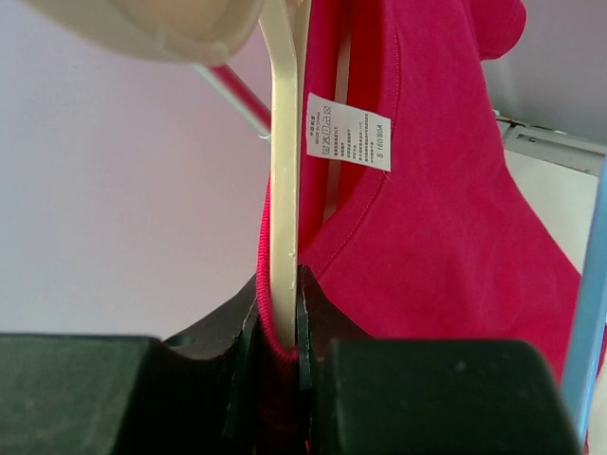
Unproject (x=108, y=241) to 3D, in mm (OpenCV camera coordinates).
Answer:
(-178, 7, 336)

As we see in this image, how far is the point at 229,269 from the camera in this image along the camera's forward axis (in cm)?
43.0

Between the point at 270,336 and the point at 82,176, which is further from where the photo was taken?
the point at 82,176

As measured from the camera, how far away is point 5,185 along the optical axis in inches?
10.76

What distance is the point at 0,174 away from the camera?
0.269 meters

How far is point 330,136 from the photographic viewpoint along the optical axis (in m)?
0.156

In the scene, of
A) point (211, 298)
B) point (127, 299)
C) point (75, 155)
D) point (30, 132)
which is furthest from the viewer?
point (211, 298)

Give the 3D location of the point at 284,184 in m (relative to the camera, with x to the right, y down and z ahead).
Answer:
(-0.005, -0.013, 0.103)

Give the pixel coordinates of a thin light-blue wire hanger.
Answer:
(588, 323)

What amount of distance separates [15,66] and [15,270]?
0.158 metres

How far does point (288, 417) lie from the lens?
0.095 m

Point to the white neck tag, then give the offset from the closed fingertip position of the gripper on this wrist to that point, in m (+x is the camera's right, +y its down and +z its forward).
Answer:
(349, 131), offset (0.026, -0.061, 0.014)

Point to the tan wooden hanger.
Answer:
(284, 143)

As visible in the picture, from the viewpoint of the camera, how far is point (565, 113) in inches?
18.40

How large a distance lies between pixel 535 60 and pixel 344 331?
49.0 centimetres

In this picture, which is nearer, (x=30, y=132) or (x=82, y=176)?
(x=30, y=132)

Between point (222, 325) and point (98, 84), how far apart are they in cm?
27.4

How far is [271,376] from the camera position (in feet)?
0.313

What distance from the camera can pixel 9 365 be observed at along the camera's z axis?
0.033 meters

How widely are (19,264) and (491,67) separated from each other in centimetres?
57.5
